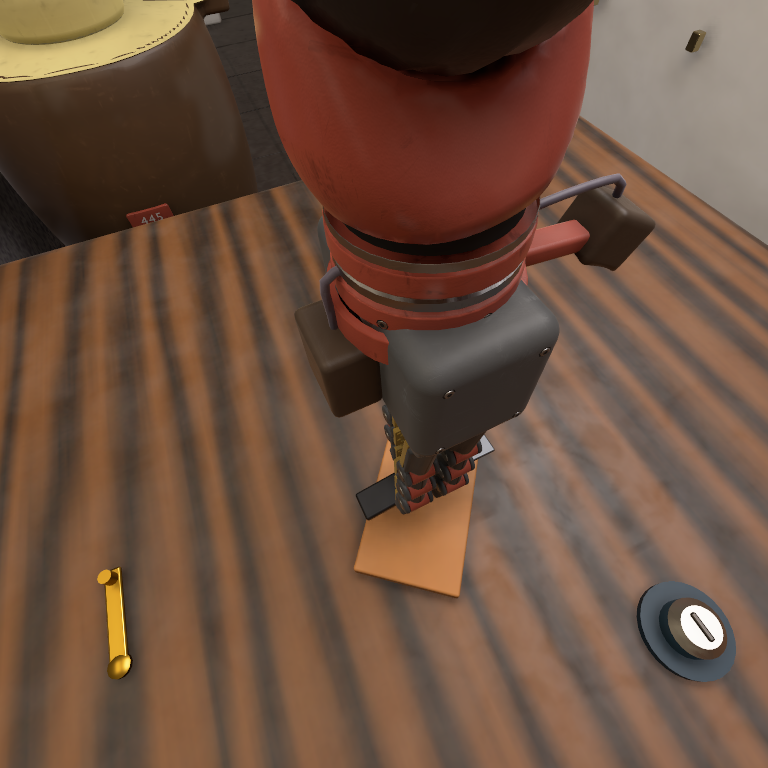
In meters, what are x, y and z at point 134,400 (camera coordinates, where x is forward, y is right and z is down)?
(0.424, -0.247, 0.016)

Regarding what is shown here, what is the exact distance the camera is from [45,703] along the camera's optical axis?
0.292 m

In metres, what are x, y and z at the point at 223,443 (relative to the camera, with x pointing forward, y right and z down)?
(0.394, -0.147, 0.055)

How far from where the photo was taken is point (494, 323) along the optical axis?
0.128 m

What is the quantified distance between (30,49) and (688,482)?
2.811 feet

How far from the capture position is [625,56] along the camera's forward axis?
1.603 metres

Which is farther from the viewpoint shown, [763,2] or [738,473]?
[763,2]

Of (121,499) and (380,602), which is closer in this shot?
(380,602)

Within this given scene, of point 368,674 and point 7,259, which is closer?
point 368,674

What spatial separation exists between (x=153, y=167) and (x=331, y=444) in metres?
0.493

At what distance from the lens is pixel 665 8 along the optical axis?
1420mm

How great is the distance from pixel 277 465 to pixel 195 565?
3.87 inches

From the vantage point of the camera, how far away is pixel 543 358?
13.6cm

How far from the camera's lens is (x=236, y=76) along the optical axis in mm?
2671

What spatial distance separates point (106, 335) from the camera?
0.473m

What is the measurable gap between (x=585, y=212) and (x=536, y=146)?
79 mm

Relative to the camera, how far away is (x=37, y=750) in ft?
0.915

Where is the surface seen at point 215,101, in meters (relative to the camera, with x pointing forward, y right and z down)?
(0.625, -0.245, -0.411)

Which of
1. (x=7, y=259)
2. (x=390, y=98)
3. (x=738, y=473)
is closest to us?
(x=390, y=98)

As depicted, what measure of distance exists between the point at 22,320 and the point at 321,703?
512mm

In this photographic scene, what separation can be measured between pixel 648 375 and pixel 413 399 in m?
0.375

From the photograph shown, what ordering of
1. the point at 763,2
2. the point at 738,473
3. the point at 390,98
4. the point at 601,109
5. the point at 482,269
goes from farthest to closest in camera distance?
the point at 601,109, the point at 763,2, the point at 738,473, the point at 482,269, the point at 390,98

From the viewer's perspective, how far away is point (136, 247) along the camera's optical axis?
55.3cm
